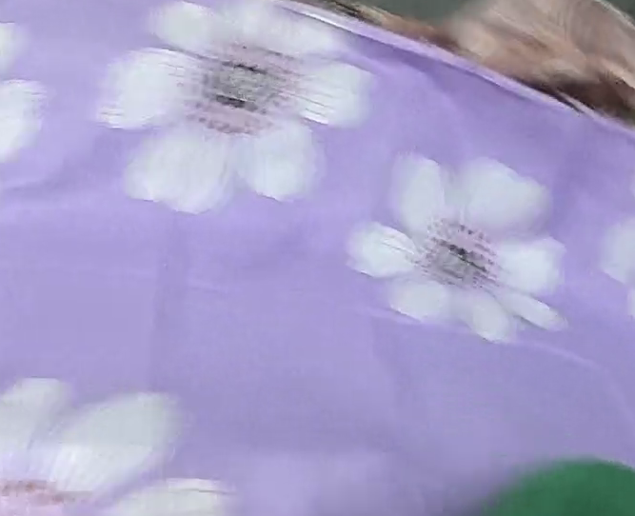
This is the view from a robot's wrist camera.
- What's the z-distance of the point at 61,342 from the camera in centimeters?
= 37.2
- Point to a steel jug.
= no steel jug visible
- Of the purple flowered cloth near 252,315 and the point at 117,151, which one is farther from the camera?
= point at 117,151
